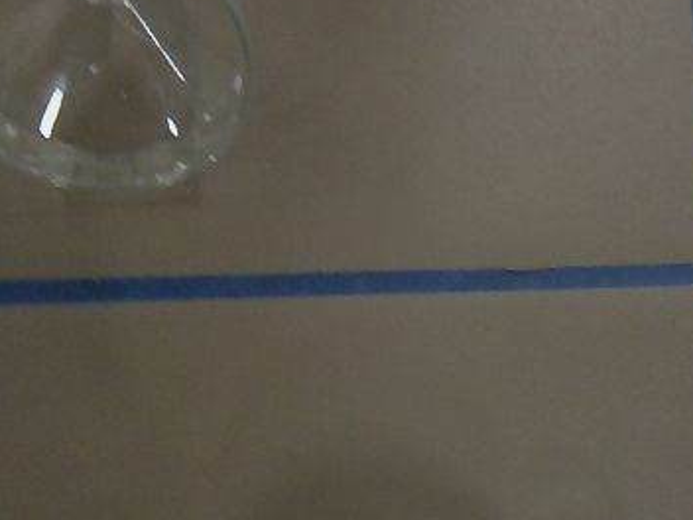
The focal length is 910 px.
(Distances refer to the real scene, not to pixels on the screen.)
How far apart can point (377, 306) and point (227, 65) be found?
0.388 feet

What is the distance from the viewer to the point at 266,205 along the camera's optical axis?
1.244 ft

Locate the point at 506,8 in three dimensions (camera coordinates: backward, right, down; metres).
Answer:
(-0.408, 0.071, -0.110)

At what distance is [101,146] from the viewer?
37.7 cm

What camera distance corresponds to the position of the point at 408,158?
390 millimetres

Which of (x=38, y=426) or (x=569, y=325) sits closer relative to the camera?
(x=38, y=426)

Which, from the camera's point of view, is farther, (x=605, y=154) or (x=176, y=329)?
(x=605, y=154)

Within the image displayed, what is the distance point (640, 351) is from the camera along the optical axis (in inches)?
15.14

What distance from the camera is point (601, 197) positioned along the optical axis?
39.5cm

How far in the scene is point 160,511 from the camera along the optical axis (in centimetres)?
35.1

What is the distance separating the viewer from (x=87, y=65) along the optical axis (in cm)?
38.3

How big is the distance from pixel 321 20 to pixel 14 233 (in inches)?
6.08

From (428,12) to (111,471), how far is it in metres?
0.233

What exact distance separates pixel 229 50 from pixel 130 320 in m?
0.120

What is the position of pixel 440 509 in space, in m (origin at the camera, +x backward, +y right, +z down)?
(-0.363, 0.038, 0.101)

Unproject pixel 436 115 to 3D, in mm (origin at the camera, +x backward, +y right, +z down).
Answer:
(-395, 38, -62)

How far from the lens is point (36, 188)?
371mm

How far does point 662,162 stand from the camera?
1.318ft

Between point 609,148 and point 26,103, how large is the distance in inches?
9.65

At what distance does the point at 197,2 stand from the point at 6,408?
18.3 centimetres
